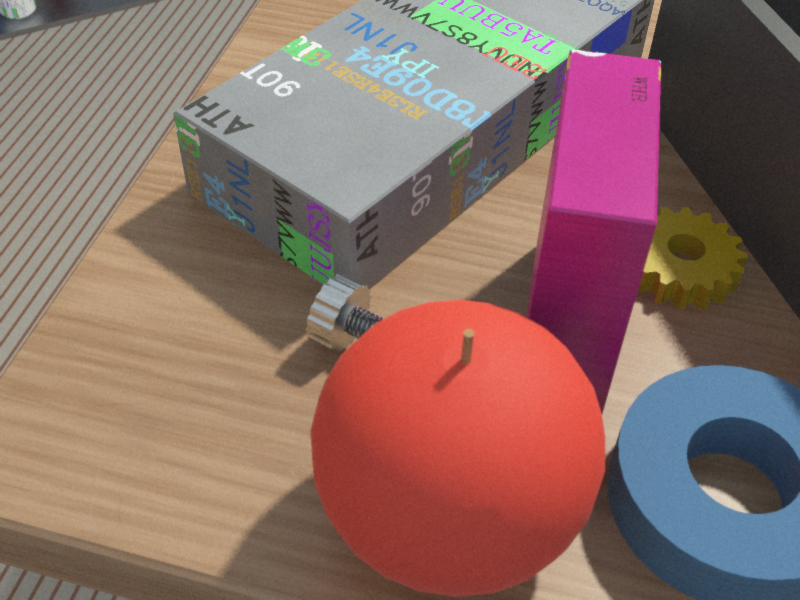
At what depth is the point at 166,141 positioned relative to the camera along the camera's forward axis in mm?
403

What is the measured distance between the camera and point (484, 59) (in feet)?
1.24

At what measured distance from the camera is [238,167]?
0.34 m

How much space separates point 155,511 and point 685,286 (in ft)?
0.61

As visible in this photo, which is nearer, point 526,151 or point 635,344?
point 635,344

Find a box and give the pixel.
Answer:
(598, 208)

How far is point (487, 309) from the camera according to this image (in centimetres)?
25.8

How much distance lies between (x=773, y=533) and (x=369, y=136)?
0.586ft

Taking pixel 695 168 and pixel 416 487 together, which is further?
pixel 695 168

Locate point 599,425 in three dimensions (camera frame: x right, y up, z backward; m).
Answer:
(0.050, -0.031, -0.252)

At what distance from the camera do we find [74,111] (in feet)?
5.77

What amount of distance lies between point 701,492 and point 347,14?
22.7 cm

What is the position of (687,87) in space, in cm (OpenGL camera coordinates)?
(11.0, 8.1, -38.7)

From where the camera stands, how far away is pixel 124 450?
305 mm

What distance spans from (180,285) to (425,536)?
0.511ft

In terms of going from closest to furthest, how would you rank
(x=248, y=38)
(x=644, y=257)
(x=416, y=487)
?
(x=416, y=487) < (x=644, y=257) < (x=248, y=38)

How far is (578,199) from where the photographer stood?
25.9 centimetres

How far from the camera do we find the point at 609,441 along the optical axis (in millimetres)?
311
